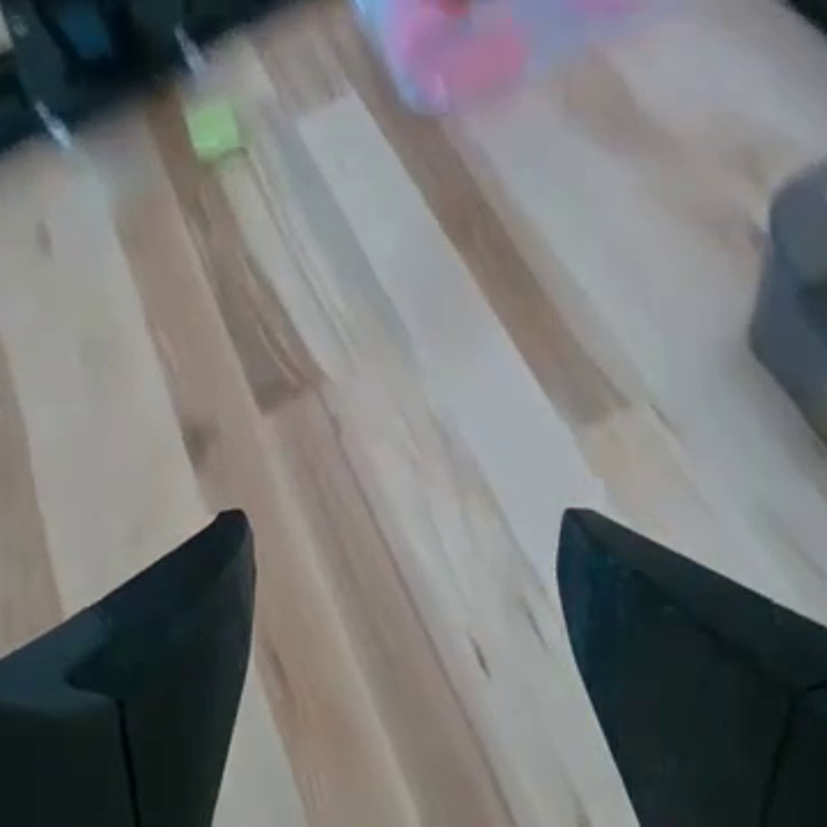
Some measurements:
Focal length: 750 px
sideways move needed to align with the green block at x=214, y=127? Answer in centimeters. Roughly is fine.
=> 9 centimeters left, approximately.
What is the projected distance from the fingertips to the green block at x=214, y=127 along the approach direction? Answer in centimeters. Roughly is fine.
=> 43 centimeters.
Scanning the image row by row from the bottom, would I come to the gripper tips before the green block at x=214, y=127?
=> Yes.
